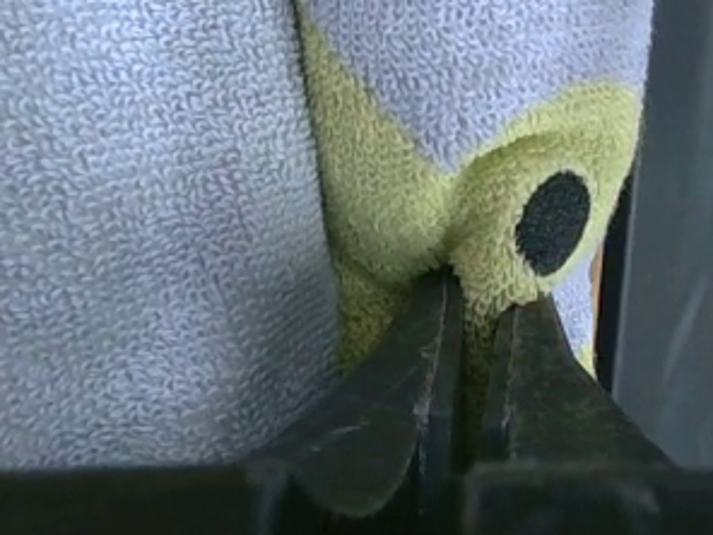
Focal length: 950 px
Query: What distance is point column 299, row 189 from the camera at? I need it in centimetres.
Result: 12.9
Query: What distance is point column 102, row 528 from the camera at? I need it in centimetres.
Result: 3.6
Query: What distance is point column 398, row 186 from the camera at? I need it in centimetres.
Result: 12.5
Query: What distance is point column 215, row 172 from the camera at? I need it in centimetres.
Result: 11.9
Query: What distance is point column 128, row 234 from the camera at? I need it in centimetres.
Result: 11.3
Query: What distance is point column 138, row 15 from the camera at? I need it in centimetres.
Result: 10.7
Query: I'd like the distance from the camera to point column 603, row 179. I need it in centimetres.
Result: 13.4
